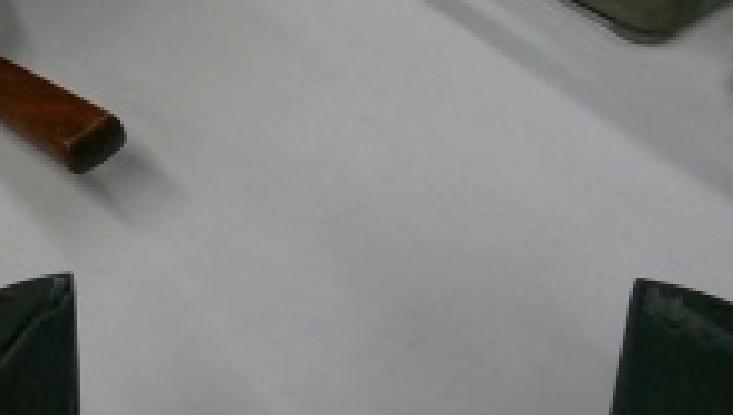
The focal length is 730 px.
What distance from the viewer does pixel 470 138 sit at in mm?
190

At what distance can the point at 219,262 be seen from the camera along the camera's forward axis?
164 mm

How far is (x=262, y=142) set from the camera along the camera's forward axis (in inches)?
7.48

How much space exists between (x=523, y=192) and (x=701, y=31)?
0.266 feet

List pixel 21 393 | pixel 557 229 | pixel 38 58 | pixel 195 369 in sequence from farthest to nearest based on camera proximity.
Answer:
pixel 38 58 > pixel 557 229 > pixel 195 369 > pixel 21 393

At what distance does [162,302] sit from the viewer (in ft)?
0.512

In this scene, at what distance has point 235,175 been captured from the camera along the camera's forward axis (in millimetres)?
182

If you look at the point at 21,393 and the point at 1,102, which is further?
the point at 1,102

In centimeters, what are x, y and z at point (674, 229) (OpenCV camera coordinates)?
(6.7, 0.5, 17.0)

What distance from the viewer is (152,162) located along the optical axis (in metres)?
0.185

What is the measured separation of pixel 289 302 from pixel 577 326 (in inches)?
2.34

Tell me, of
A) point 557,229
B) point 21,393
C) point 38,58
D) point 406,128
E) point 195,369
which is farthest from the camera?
point 38,58

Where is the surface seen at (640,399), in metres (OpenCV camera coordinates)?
(0.034, 0.024, 0.094)

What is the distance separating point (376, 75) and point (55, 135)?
0.090 metres

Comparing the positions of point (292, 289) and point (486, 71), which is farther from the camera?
point (486, 71)

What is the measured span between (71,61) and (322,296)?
117 mm

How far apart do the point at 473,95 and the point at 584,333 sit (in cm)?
7.5

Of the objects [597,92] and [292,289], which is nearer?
[292,289]

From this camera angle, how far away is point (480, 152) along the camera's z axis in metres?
0.186

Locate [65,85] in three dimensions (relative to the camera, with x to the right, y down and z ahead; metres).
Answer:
(-0.089, -0.036, 0.208)

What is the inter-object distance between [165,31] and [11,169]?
67 millimetres

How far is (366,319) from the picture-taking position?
6.05 inches

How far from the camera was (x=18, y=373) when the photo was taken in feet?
0.230
